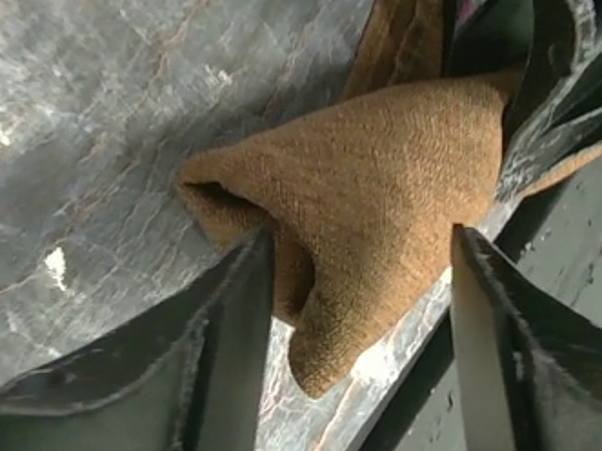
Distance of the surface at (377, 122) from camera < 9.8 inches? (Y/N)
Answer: Y
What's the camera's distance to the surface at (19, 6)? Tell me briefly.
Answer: Estimated at 5.6 inches.
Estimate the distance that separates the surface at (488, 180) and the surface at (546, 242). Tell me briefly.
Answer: About 6.3 inches, straight-line.
